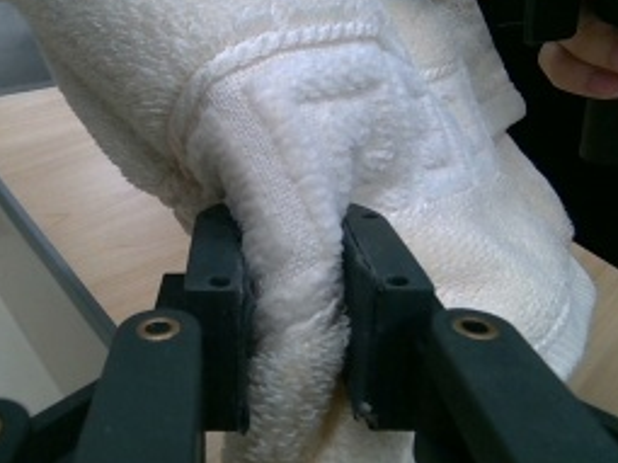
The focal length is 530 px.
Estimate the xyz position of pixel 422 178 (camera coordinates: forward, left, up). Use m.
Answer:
(0.130, -0.026, 0.013)

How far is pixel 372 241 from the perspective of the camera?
90 mm

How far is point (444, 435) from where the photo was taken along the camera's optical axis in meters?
0.08

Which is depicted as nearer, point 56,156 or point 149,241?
point 149,241

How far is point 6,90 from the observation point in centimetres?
148.3

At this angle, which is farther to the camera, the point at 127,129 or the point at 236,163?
the point at 127,129

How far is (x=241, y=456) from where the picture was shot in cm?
8.9

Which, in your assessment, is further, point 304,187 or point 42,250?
point 42,250

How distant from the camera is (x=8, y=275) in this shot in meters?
0.28

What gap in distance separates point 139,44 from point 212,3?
1.9 cm

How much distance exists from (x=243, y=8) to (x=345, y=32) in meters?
0.02

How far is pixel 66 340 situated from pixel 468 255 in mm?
201

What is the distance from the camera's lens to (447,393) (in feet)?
0.23

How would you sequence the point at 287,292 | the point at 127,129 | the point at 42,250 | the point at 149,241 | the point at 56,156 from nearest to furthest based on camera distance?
the point at 287,292 → the point at 127,129 → the point at 42,250 → the point at 149,241 → the point at 56,156

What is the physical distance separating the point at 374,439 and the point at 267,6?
79mm

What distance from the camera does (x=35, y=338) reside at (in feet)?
0.91

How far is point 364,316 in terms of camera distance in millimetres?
83

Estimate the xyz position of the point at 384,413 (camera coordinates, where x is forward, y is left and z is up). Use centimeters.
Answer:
(8.6, -1.1, -2.8)

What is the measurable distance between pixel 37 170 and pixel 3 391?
0.21 meters

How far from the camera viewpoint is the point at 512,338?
7.3cm

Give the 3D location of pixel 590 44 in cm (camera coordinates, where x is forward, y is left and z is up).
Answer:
(20.1, -9.9, 6.7)

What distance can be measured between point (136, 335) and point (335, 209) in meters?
0.04

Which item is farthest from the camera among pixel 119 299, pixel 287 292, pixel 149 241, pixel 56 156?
pixel 56 156
